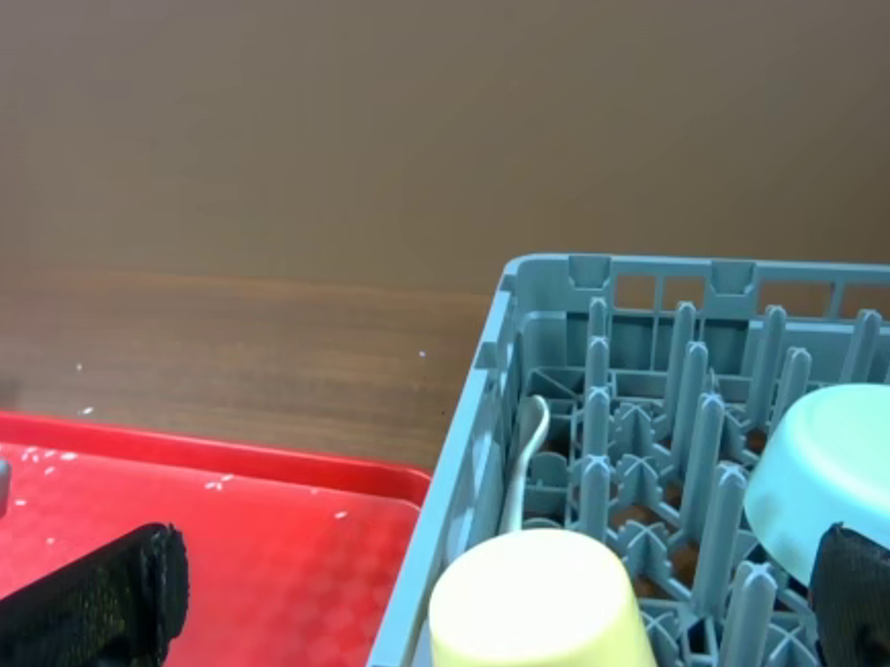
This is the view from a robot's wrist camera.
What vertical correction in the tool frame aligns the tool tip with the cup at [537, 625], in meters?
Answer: 0.070 m down
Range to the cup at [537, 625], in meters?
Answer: 0.167 m
